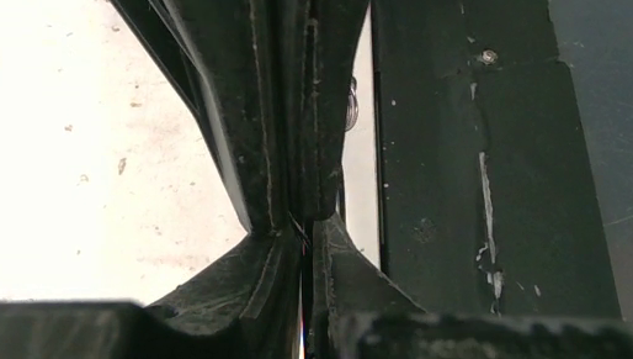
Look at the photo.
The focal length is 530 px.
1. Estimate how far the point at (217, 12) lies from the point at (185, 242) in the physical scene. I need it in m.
I get 0.254 m.
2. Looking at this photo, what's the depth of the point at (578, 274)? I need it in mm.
It's about 312 mm away.
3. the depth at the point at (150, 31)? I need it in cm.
I'd estimate 11.3 cm.
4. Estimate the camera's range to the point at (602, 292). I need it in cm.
30.9 cm or so.
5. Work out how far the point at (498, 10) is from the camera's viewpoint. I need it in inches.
It's about 14.8 in away.
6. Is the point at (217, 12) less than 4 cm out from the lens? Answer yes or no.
No.
